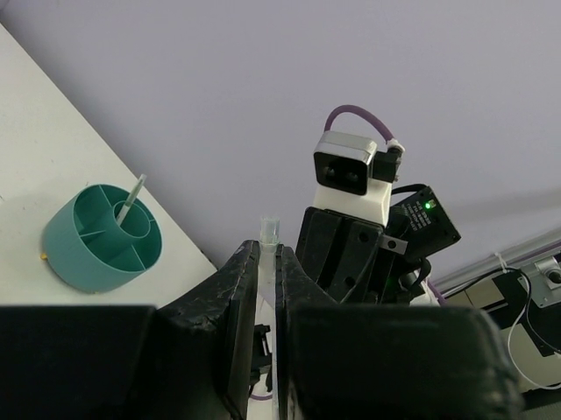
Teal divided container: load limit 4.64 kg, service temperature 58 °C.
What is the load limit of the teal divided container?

The load limit of the teal divided container is 4.64 kg.

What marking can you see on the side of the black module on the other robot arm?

It has a small glowing green light on it.

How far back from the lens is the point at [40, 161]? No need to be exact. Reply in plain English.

The z-distance from the camera to the point at [40, 161] is 56 cm.

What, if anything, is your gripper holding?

Your gripper is holding a thin, pale, translucent stick-like object upright between its black fingers.

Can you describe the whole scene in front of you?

A teal round container with divided compartments sits on a white surface, with a pale stick-like object standing in it. Your black gripper fingers are in the foreground, and another robot arm with black and white parts and a purple cable is on the right. Behind them is a plain greyish wall, with some equipment and cables at the lower right.

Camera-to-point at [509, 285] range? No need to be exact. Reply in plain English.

The point at [509, 285] appears at a camera distance of 75 cm.

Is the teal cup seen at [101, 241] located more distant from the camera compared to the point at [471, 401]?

yes

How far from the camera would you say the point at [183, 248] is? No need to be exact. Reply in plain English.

As far as I can tell, the point at [183, 248] is 76 cm from the camera.

